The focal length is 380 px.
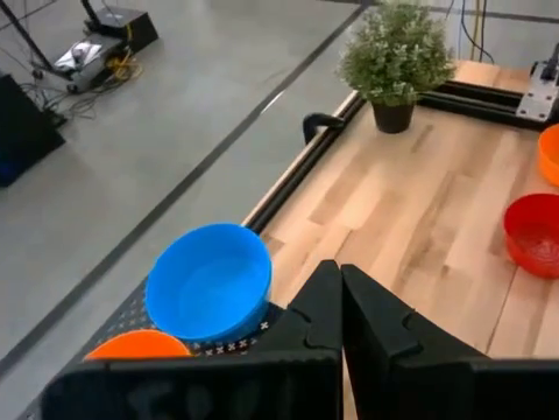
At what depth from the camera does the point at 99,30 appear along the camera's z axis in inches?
128.13

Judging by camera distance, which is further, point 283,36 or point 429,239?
point 283,36

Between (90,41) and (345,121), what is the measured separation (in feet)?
10.544

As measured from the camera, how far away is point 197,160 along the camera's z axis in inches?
84.92

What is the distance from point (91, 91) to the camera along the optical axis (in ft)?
9.703

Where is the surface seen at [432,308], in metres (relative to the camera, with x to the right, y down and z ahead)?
(0.198, 0.127, 0.471)

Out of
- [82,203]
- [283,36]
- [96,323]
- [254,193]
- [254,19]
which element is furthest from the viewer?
[254,19]

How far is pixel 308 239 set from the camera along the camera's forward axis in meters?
0.585

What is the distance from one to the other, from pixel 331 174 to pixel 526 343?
1.261ft

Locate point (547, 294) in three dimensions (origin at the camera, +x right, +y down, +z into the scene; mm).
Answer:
(339, 107, 445)

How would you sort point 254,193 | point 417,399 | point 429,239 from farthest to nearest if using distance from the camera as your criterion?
point 254,193 > point 429,239 > point 417,399

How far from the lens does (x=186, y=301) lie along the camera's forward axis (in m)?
0.385

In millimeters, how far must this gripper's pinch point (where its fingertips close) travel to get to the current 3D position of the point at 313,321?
41

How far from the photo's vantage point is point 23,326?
5.514 feet

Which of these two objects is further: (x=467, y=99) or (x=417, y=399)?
(x=467, y=99)

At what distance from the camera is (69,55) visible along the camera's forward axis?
3.048 m

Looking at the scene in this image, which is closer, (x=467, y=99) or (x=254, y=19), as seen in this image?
(x=467, y=99)

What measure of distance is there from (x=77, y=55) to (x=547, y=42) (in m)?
3.348

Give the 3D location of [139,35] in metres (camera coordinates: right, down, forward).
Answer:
(-1.143, -1.428, 3.189)

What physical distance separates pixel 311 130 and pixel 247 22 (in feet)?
9.327

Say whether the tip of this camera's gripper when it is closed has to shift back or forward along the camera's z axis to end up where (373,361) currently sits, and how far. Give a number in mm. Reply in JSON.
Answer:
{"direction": "back", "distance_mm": 39}

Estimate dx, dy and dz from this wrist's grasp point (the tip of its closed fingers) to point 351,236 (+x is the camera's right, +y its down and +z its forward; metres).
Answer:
(0.092, 0.020, 0.464)

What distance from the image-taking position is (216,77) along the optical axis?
8.914 ft

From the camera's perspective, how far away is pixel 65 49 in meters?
3.194

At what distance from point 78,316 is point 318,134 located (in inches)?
56.24

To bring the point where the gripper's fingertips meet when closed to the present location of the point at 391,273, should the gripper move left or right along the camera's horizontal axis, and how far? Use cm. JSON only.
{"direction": "right", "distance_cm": 13.9}

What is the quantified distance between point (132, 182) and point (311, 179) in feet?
5.652
